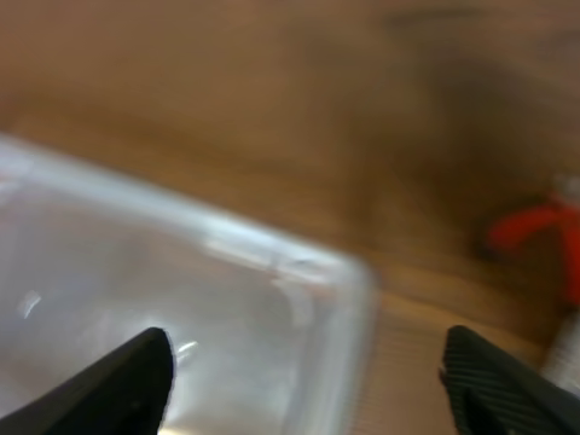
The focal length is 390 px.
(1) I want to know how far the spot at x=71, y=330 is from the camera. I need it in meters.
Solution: 0.290 m
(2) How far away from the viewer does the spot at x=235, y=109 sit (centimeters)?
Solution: 32.2 cm
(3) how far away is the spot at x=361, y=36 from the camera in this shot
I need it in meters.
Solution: 0.334 m
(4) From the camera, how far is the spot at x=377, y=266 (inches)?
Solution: 11.8 in
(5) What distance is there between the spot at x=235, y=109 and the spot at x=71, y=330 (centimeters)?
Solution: 20.8 cm
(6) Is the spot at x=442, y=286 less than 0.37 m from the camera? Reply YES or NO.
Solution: YES
